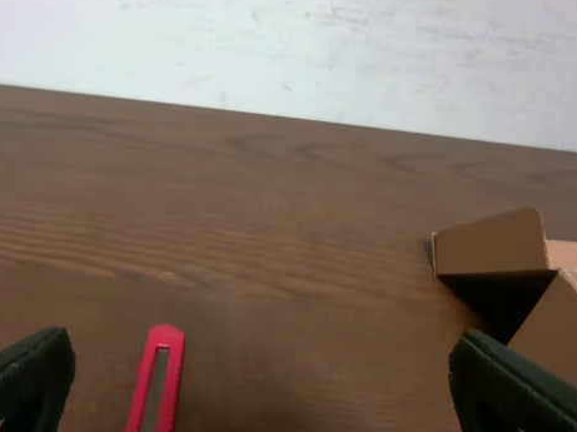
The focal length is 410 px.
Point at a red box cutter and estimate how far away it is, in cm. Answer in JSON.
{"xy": [153, 407], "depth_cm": 23.1}
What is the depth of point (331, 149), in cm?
52.4
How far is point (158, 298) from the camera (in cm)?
30.0
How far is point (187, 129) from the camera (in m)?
0.530
